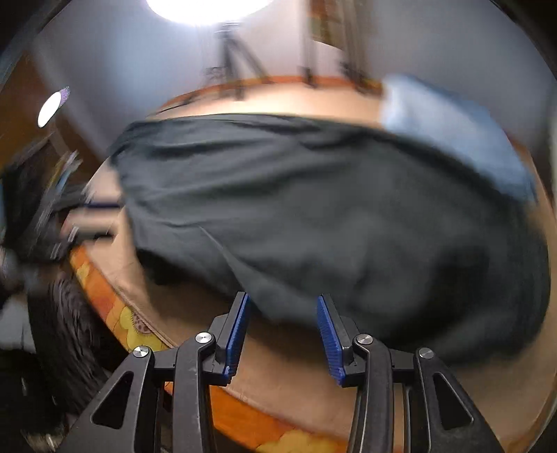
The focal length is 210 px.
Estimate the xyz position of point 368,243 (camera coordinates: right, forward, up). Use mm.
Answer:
(76, 179, -2)

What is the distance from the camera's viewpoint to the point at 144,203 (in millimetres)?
286

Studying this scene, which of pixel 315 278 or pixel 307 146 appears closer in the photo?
pixel 315 278

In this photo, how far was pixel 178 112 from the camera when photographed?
19.25 inches

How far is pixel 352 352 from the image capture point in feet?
0.234

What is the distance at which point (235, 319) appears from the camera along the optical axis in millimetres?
91

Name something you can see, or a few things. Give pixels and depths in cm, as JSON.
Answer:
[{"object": "pants", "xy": [313, 208], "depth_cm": 21.6}]

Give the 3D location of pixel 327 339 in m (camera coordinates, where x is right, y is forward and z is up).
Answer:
(0.021, 0.089, -0.044)

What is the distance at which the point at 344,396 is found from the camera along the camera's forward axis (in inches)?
5.78

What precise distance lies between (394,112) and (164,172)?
1.254 ft

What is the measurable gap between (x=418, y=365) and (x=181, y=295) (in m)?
0.230

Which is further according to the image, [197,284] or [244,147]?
[244,147]

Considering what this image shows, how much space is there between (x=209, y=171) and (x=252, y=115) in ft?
0.515

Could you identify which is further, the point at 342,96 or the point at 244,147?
the point at 342,96

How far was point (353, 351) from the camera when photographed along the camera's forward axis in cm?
7.4

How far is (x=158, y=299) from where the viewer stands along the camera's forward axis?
0.225 m

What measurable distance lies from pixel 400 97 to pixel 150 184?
0.435 metres

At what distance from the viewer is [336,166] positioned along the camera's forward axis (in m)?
0.236
